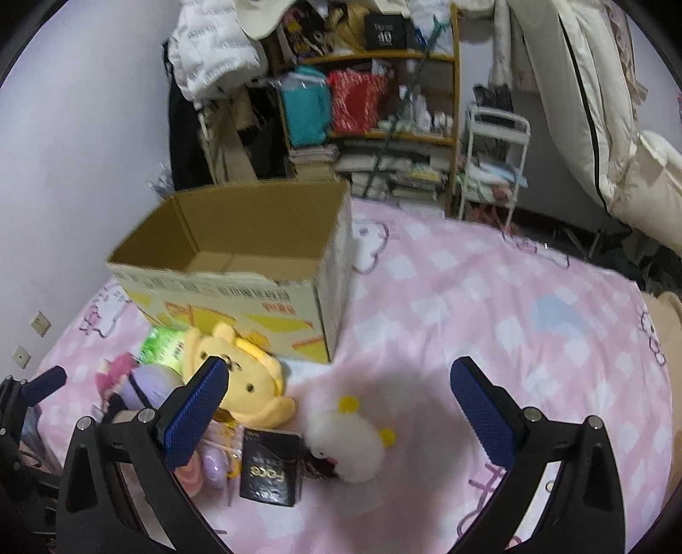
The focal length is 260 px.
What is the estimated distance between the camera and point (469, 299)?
271 mm

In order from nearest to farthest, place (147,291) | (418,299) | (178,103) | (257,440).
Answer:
(257,440) < (147,291) < (418,299) < (178,103)

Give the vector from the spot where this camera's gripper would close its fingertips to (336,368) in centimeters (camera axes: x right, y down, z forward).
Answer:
(-0.4, 4.2, 10.6)

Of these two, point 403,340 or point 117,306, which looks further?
point 117,306

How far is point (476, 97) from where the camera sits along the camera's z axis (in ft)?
2.088

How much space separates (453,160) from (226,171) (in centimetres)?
95.3

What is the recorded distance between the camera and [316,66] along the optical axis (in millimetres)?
746

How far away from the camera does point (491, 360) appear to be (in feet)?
0.717

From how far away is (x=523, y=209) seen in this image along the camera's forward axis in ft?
3.418

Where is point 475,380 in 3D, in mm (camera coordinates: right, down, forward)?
(49, 35, 82)

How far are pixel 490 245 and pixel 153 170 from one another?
134.1cm

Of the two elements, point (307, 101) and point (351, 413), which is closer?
point (351, 413)

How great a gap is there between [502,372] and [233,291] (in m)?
0.247

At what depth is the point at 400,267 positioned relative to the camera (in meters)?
0.320

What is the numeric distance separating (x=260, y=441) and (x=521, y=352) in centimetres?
25.9

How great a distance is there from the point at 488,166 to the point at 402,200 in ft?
1.318

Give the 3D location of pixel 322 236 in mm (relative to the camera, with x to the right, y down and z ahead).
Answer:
(-20, -54, 302)

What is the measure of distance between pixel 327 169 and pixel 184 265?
0.829 meters

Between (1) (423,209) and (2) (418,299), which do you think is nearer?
(2) (418,299)

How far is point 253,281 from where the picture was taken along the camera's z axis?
0.530 feet

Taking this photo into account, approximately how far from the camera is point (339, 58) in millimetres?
693

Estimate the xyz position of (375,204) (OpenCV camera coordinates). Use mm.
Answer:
(64, -141, 454)

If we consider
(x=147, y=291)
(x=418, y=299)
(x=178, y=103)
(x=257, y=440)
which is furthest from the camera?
(x=178, y=103)

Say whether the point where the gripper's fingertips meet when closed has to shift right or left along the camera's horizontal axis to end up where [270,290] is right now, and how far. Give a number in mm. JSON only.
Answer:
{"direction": "left", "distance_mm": 46}

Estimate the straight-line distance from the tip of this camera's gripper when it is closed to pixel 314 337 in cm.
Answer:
7.8

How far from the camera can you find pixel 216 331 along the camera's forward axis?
0.211 meters

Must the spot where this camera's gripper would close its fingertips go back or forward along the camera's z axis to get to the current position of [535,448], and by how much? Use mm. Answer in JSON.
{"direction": "back", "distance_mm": 84}
